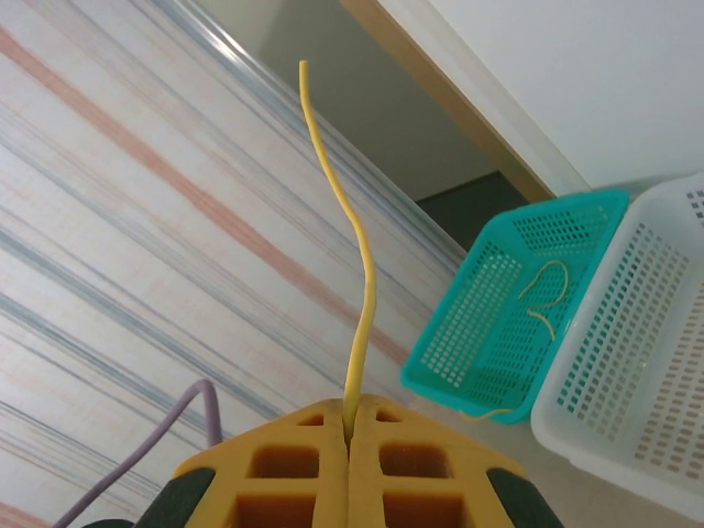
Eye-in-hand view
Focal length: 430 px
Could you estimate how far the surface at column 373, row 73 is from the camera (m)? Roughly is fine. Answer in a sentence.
The depth of the surface at column 373, row 73 is 2.79 meters.

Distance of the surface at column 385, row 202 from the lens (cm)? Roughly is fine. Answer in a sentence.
The z-distance from the camera to the surface at column 385, row 202 is 89 centimeters.

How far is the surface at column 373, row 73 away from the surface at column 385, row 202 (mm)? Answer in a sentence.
The actual distance between the surface at column 373, row 73 and the surface at column 385, row 202 is close to 2200 millimeters.

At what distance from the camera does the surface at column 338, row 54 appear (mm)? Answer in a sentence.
Measured from the camera, the surface at column 338, row 54 is 2829 millimeters away.

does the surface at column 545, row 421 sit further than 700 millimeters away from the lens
Nope.

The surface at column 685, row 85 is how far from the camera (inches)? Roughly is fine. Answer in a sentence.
From the lens, the surface at column 685, row 85 is about 20 inches away.

